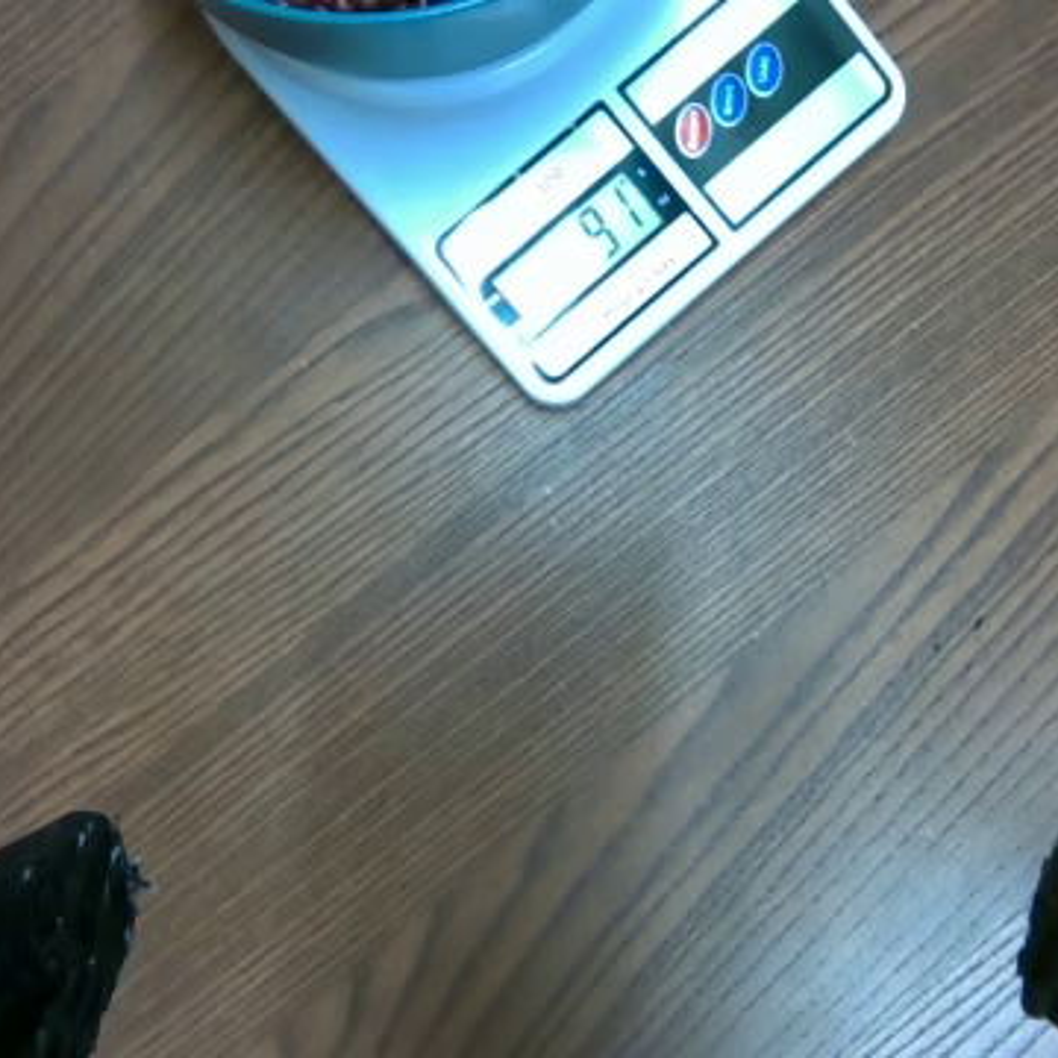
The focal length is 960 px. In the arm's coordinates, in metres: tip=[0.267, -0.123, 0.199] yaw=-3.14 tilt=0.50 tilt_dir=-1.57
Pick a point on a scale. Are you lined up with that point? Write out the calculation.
Scale: pixel (577, 174)
Where the gripper would land: (591, 669)
Gap right in the image ~ -0.006 m
Gap up in the image ~ 0.149 m
Image right, in the arm's axes = (cos(yaw), sin(yaw)) = (cos(-3.14), sin(-3.14)) = (-1.000, -0.002)
Image up, in the arm's axes = (-sin(yaw), cos(yaw)) = (0.002, -1.000)
Move = gap right * image right + gap up * image up = -0.006 * (-1.000, -0.002) + 0.149 * (0.002, -1.000) = (0.006, -0.149) m
New position = tip + move = (0.267, -0.123) + (0.006, -0.149) = (0.273, -0.272) m
Distance to move = sqrt(0.006**2 + (-0.149)**2) = 0.149 m
Lined up (within 0.02 m)? 0.149 >= 0.02, so no
